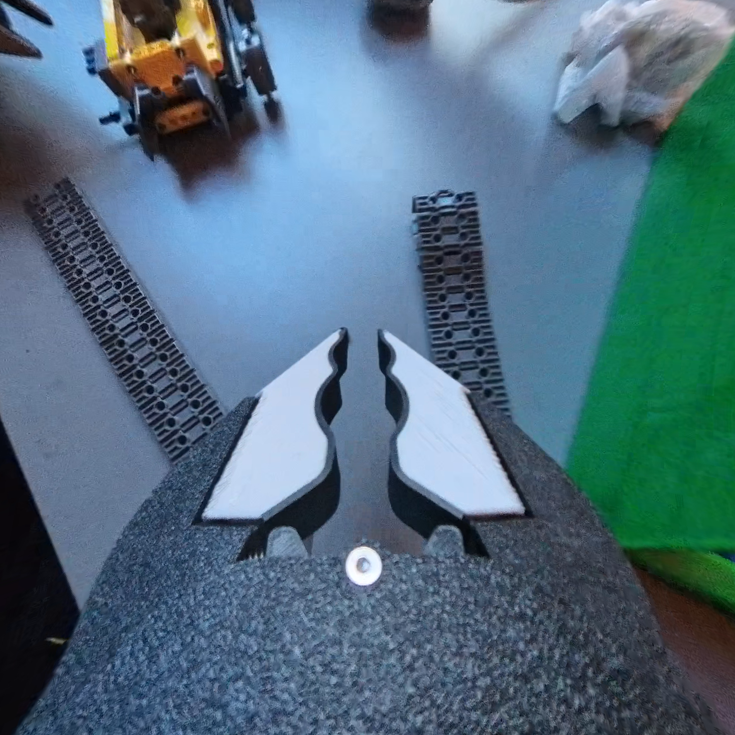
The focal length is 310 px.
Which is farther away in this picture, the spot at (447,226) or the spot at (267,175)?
The spot at (267,175).

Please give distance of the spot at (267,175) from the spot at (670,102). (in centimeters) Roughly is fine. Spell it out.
Twenty-eight centimetres.

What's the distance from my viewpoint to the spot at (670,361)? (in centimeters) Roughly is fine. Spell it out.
Twelve centimetres.

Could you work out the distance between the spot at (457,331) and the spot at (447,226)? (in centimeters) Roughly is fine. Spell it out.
Six centimetres.

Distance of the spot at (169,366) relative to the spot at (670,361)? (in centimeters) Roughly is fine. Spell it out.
Twenty-five centimetres.

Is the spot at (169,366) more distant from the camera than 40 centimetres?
No.

